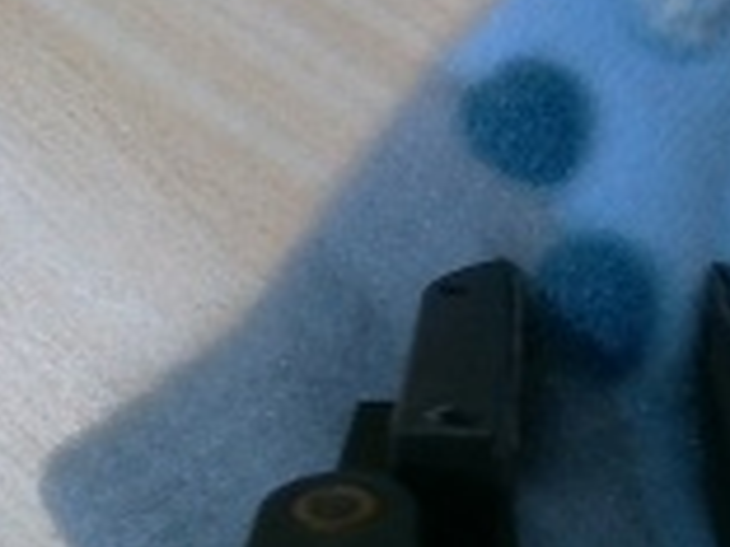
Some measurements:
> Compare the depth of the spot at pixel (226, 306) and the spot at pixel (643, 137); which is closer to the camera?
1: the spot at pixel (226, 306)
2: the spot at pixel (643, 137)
2
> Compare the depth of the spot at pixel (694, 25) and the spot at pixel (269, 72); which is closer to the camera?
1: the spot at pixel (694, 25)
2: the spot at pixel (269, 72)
1
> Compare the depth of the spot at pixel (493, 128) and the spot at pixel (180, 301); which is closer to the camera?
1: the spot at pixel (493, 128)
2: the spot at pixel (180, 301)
1
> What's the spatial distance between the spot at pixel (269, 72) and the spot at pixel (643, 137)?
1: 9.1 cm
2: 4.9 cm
2
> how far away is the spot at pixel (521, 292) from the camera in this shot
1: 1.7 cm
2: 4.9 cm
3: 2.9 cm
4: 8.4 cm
4
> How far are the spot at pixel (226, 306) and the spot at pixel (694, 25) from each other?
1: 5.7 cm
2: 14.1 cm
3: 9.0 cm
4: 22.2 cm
1
